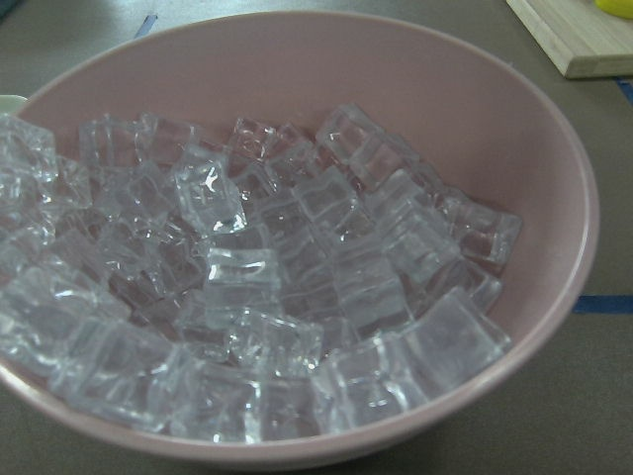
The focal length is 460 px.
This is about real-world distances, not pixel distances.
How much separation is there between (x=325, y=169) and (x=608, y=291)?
0.152 metres

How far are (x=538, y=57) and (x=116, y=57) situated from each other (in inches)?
12.94

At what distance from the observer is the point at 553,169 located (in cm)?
15.6

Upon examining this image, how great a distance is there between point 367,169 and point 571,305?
128mm

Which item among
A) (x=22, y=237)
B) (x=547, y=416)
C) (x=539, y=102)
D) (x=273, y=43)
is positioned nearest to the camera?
(x=22, y=237)

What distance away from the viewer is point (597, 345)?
0.208 metres

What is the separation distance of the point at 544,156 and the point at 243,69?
0.144 m

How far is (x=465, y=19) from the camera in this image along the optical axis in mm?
426

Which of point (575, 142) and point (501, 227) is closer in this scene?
point (575, 142)

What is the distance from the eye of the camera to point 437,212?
0.612 ft

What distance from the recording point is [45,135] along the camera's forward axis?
0.521 feet

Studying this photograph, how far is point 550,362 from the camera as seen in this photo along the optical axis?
0.203 meters

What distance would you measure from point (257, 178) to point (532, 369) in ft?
0.497

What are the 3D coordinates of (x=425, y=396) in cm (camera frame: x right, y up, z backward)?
(2.6, -3.7, -10.8)

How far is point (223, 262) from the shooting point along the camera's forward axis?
0.165 metres

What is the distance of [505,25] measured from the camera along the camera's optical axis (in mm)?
414

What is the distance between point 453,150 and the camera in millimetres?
210

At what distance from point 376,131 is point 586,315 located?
0.134 metres

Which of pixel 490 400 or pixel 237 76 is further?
pixel 237 76

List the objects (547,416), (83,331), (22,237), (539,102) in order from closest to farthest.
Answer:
(83,331) < (22,237) < (539,102) < (547,416)

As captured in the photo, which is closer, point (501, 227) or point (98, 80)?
point (501, 227)

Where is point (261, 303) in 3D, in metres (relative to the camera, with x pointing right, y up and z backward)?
(-0.019, -0.022, -0.161)

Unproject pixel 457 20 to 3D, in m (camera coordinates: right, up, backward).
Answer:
(0.130, 0.204, -0.425)
